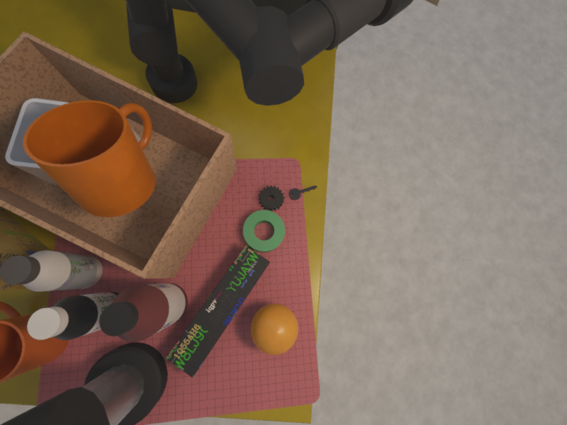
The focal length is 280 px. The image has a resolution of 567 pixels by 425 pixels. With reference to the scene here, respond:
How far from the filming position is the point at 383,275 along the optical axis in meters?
1.260

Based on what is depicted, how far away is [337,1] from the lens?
27.2 centimetres

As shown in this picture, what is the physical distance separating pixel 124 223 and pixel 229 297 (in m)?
0.203

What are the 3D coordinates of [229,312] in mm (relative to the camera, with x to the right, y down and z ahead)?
(-75, 139, 386)

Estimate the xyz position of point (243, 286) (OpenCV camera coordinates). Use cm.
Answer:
(-5.7, 10.5, 39.6)

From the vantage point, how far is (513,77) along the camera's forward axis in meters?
1.597

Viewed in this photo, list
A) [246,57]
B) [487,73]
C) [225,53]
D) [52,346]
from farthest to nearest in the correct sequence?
1. [487,73]
2. [225,53]
3. [52,346]
4. [246,57]

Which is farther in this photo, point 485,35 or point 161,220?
point 485,35

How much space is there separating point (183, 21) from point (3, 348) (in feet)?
1.939

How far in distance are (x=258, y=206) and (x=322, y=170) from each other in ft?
0.426

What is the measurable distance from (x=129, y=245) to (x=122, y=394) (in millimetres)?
200

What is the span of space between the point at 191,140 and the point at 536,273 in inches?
66.36

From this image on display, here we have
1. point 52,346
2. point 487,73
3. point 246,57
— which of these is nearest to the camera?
point 246,57

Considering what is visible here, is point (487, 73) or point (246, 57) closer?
point (246, 57)

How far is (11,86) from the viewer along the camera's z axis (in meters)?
0.370

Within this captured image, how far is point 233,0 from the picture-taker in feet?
0.824

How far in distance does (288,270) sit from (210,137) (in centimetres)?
23.2

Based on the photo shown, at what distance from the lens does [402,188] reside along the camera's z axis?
1367mm

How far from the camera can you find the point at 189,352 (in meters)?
0.370

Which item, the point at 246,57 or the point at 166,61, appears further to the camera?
the point at 166,61

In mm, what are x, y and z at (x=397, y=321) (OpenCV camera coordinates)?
(502, 481, 1220)

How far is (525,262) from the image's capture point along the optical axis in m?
1.346

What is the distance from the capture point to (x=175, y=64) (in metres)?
0.432
